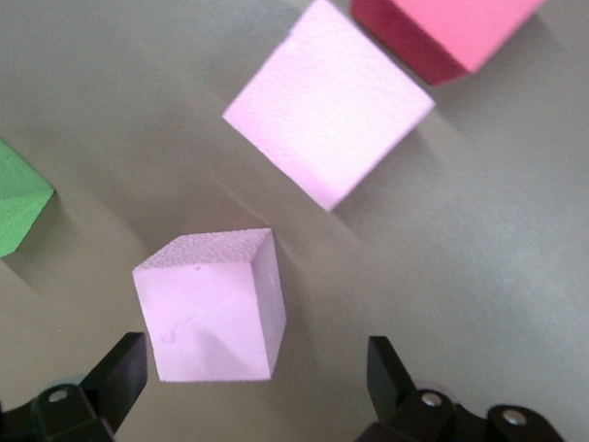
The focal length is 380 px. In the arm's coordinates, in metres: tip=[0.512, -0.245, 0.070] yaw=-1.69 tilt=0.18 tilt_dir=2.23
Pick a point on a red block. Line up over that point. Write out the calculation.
Red block: pixel (445, 23)
Going straight down, the gripper lands at: (265, 331)
Gap right in the picture ≈ 0.073 m
Gap up in the picture ≈ 0.134 m
Picture right, in the arm's axes = (cos(yaw), sin(yaw)) = (cos(-1.69), sin(-1.69)) = (-0.119, -0.993)
Picture up, in the arm's axes = (-sin(yaw), cos(yaw)) = (0.993, -0.119)
Move = gap right * picture right + gap up * picture up = 0.073 * (-0.119, -0.993) + 0.134 * (0.993, -0.119) = (0.124, -0.088) m
Goal = tip + move = (0.512, -0.245) + (0.124, -0.088) = (0.636, -0.333) m
Distance to move = sqrt(0.124^2 + (-0.088)^2) = 0.152 m
Already lined up (within 0.02 m)? 0.152 >= 0.02, so no
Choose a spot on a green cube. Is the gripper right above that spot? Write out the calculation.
Green cube: pixel (8, 193)
Going straight down, the gripper lands at: (265, 331)
Gap right in the picture ≈ -0.152 m
Gap up in the picture ≈ 0.064 m
Picture right, in the arm's axes = (cos(yaw), sin(yaw)) = (cos(-1.69), sin(-1.69)) = (-0.119, -0.993)
Picture up, in the arm's axes = (-sin(yaw), cos(yaw)) = (0.993, -0.119)
Move = gap right * picture right + gap up * picture up = -0.152 * (-0.119, -0.993) + 0.064 * (0.993, -0.119) = (0.082, 0.143) m
Goal = tip + move = (0.512, -0.245) + (0.082, 0.143) = (0.594, -0.102) m
Distance to move = sqrt(0.082^2 + 0.143^2) = 0.165 m
Lined up (within 0.02 m)? 0.165 >= 0.02, so no
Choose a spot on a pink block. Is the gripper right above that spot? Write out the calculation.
Pink block: pixel (327, 107)
Going straight down, the gripper lands at: (265, 331)
Gap right in the picture ≈ 0.030 m
Gap up in the picture ≈ 0.104 m
Picture right, in the arm's axes = (cos(yaw), sin(yaw)) = (cos(-1.69), sin(-1.69)) = (-0.119, -0.993)
Picture up, in the arm's axes = (-sin(yaw), cos(yaw)) = (0.993, -0.119)
Move = gap right * picture right + gap up * picture up = 0.030 * (-0.119, -0.993) + 0.104 * (0.993, -0.119) = (0.100, -0.042) m
Goal = tip + move = (0.512, -0.245) + (0.100, -0.042) = (0.612, -0.287) m
Distance to move = sqrt(0.100^2 + (-0.042)^2) = 0.108 m
Lined up (within 0.02 m)? 0.108 >= 0.02, so no
